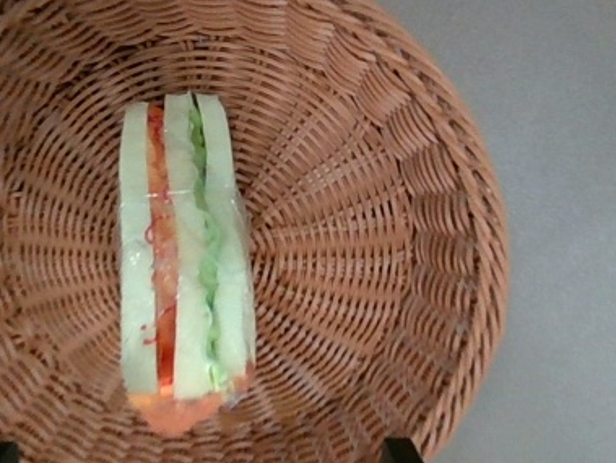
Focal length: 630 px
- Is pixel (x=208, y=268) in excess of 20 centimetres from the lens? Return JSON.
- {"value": true}
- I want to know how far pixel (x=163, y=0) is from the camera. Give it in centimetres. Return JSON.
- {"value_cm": 27.2}
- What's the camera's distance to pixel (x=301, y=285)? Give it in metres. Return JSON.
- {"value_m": 0.324}
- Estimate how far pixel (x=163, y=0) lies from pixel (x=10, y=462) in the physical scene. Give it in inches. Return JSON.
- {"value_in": 8.0}
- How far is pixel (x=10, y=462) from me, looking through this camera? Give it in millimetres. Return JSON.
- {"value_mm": 139}
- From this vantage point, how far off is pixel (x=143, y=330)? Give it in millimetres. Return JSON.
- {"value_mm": 250}
